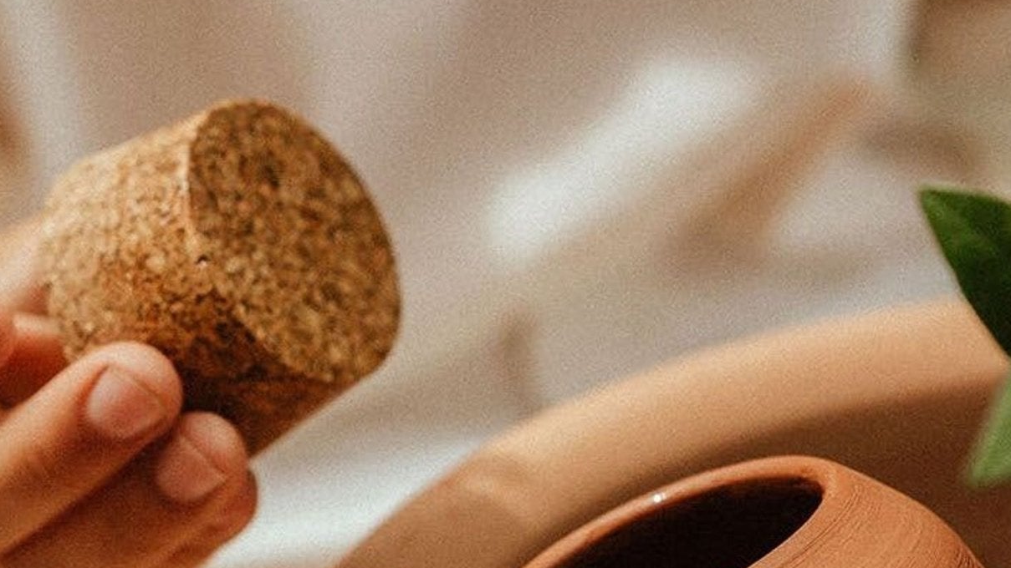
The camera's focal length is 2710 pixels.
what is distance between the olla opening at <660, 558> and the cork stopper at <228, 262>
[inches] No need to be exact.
3

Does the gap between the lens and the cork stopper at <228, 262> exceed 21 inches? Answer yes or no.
No.

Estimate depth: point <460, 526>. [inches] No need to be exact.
16

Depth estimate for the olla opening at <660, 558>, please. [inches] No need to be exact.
15

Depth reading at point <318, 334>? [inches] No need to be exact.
16

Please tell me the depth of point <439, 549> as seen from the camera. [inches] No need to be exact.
16

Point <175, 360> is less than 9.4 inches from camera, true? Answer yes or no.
No.

